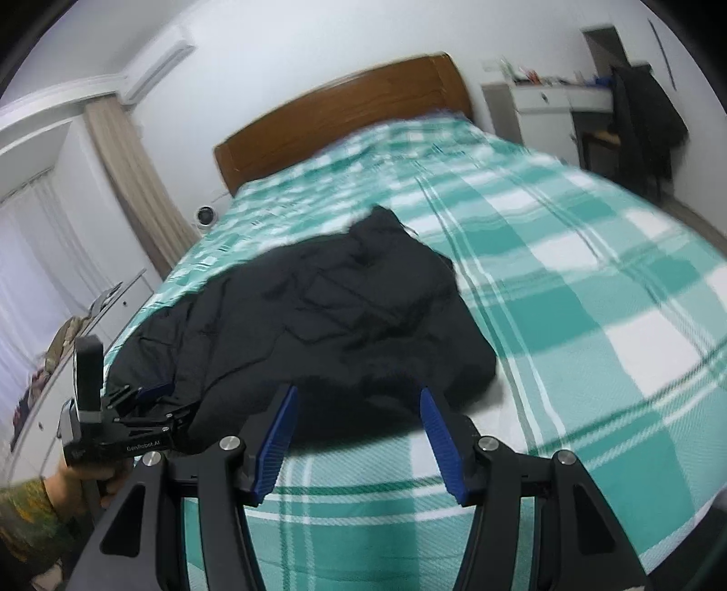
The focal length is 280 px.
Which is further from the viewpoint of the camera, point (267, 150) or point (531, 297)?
point (267, 150)

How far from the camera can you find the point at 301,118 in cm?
153.7

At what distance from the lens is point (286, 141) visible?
1630 millimetres

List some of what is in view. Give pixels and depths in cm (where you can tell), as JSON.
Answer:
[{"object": "bed", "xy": [590, 295], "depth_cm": 19.3}, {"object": "small white fan", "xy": [206, 216], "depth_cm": 201.8}, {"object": "jacket", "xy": [318, 318], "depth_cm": 23.1}, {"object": "white desk", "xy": [555, 97]}, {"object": "wooden headboard", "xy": [345, 108], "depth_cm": 147.1}]

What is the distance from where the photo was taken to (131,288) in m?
1.752

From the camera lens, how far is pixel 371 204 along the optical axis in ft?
2.100

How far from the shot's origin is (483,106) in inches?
54.88

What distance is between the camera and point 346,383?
17.7 centimetres

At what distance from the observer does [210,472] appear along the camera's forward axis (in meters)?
0.059

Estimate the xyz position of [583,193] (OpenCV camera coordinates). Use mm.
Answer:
(367, -194, 314)

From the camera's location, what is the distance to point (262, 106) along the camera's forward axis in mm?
1557

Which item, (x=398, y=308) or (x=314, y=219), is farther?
(x=314, y=219)

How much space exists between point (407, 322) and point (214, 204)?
2.464m

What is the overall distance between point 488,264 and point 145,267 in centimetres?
260.6

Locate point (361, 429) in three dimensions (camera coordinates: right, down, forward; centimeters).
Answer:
(0.3, 7.8, 18.0)

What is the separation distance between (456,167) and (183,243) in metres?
2.410

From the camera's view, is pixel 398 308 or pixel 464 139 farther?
pixel 464 139

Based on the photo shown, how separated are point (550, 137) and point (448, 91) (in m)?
0.703
